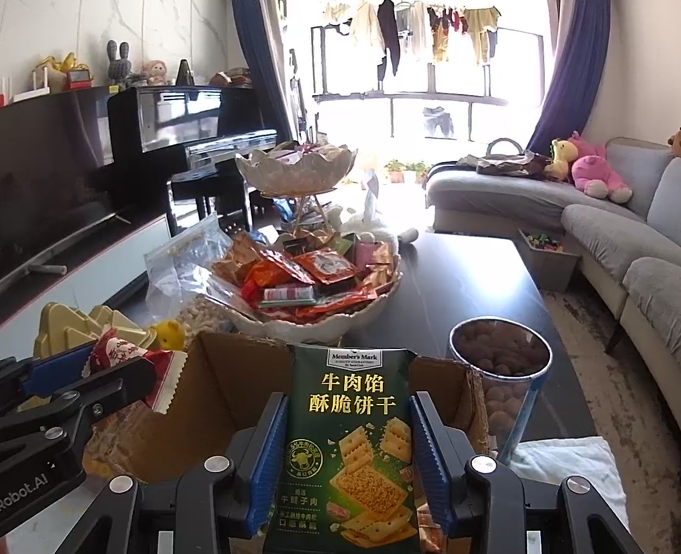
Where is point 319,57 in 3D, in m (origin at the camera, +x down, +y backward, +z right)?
(-2.703, -3.481, -0.269)

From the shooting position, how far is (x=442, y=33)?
247.2 cm

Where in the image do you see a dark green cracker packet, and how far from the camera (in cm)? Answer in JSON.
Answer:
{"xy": [350, 453], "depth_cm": 9.8}

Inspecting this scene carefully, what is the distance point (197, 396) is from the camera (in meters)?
0.263

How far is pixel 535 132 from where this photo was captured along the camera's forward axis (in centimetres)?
201.1

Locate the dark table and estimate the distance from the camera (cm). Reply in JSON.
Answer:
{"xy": [470, 273], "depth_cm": 70.0}

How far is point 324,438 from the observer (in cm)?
10.2

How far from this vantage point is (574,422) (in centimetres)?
31.8

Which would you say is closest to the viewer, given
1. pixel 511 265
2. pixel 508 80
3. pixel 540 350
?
pixel 540 350

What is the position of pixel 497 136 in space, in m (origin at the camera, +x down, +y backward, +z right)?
(-1.665, -3.327, 1.775)

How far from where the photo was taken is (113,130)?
1.367 metres

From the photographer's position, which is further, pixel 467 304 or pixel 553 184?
pixel 553 184

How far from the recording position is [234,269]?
492 millimetres

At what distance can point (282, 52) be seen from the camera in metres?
2.206

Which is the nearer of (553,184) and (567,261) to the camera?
(567,261)

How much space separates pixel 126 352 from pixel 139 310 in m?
1.534

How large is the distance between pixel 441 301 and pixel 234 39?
9.684 ft

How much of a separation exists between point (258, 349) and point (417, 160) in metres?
3.887

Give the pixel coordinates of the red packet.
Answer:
[125, 352]

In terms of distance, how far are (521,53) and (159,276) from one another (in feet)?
12.464
